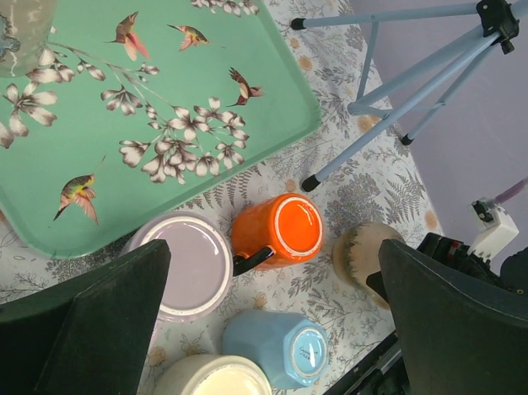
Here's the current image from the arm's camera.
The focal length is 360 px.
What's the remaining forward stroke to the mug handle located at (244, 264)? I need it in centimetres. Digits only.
12.3
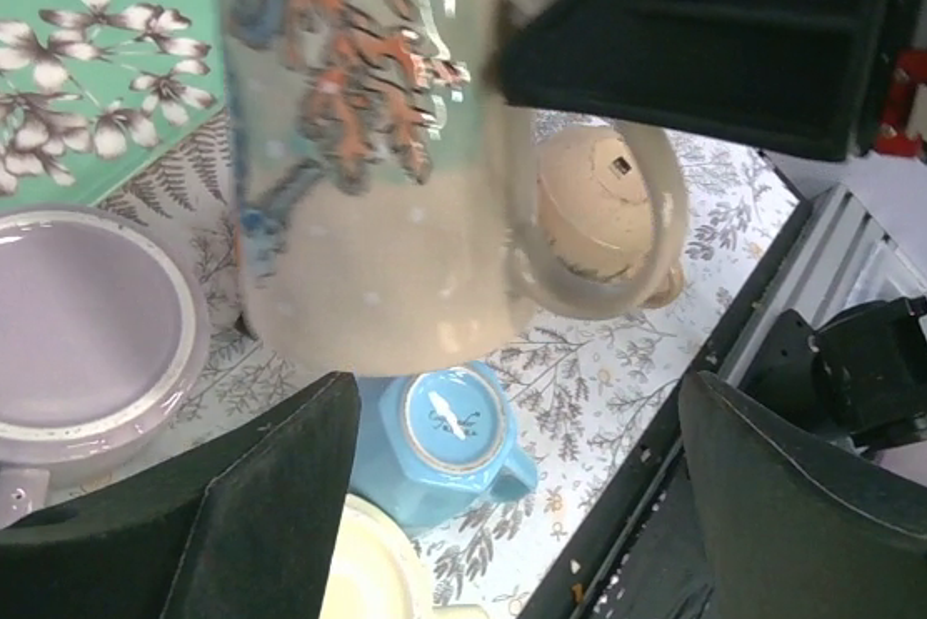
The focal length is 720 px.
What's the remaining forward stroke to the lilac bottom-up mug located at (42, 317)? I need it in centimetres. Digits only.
7.7
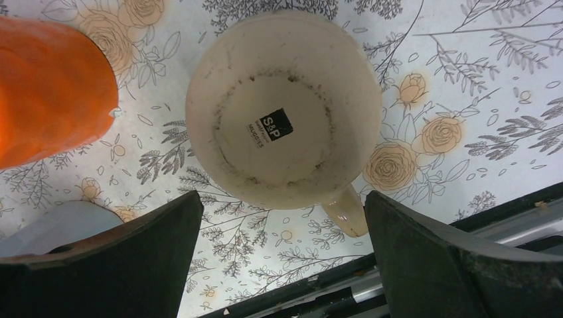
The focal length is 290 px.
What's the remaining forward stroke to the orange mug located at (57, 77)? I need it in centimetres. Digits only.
5.7
